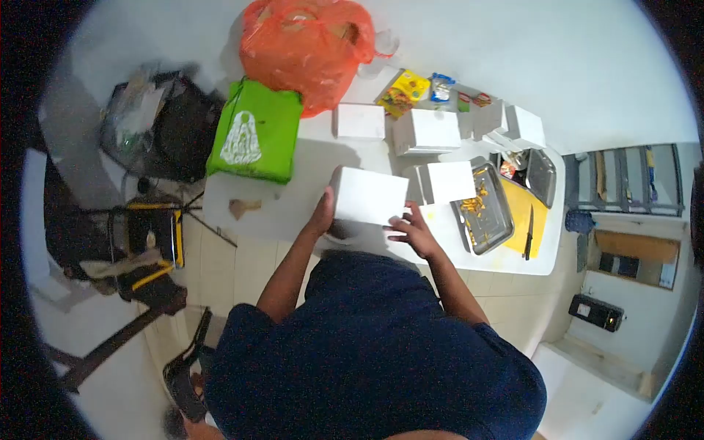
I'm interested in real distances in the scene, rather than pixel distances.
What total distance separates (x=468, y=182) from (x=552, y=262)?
2.976ft

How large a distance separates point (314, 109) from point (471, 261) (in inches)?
31.51

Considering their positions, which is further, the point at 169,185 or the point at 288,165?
the point at 169,185

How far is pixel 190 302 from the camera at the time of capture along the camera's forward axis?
1.313m

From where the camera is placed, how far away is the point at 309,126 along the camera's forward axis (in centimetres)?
74.7

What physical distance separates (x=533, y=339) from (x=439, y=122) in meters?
2.948

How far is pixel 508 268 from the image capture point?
2.823ft

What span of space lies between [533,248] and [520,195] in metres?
0.295

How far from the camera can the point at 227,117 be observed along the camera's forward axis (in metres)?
0.527

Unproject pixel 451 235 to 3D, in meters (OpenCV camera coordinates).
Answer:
(0.326, 0.062, 0.808)

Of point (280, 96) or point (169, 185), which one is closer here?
point (280, 96)

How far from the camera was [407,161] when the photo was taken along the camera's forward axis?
30.52 inches

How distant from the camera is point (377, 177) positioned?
0.524 metres

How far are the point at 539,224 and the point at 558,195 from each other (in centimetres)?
28.4

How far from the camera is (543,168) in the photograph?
3.028 feet

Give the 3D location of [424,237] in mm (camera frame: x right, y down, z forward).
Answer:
(139, 43, 515)

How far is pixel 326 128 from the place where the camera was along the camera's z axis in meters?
0.731

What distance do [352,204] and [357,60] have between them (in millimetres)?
396

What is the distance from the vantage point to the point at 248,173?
59.1 centimetres

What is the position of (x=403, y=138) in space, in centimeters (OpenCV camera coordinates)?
(12.6, -26.9, 70.7)
